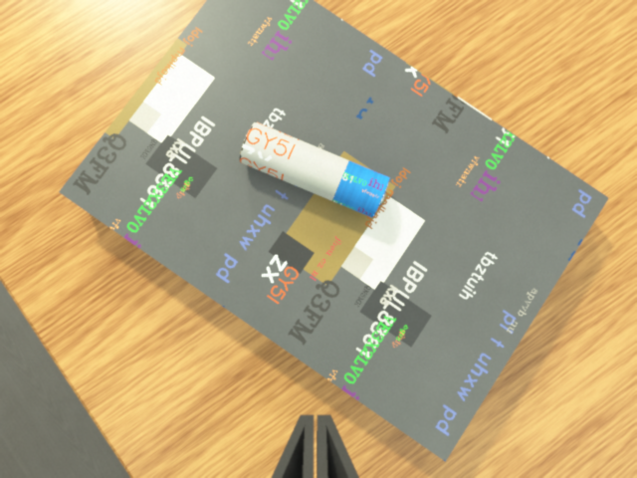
Tell me which of the battery located at (314, 169) and the surface at (503, 402) sits nearer to the lens.
Answer:
the battery located at (314, 169)
Distance of the book located at (318, 261) relative to the surface at (408, 185)?
Answer:
about 5.9 cm
camera to the surface at (466, 100) longer than camera to the book located at (318, 261)? Reply YES or NO.
Answer:
YES
Estimate the camera's range to the surface at (391, 113).
Answer:
about 28.0 cm
Distance of the surface at (87, 146) from the lens?
Answer:
about 29.9 cm
How far does the surface at (372, 125) lie from the point of view of this shot?
Answer:
about 27.9 cm
I want to know how far the surface at (222, 51) is from the camera.
Answer:
about 28.0 cm
Give the 3D distance separating the surface at (222, 51) and the battery located at (314, 169).
Answer:
about 8.4 cm
